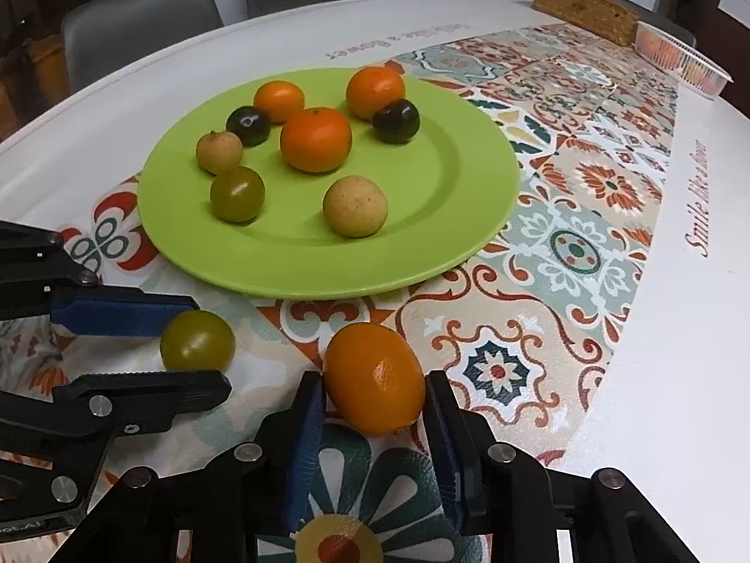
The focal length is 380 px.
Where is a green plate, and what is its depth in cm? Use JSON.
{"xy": [448, 184], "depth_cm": 19.6}
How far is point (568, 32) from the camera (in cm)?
56.8
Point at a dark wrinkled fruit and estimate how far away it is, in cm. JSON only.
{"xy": [397, 121], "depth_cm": 21.1}
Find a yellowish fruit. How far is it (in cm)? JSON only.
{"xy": [356, 207], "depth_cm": 15.9}
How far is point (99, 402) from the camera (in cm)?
7.9
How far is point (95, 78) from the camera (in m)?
0.565
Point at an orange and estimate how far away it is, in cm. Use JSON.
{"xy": [373, 376], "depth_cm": 10.4}
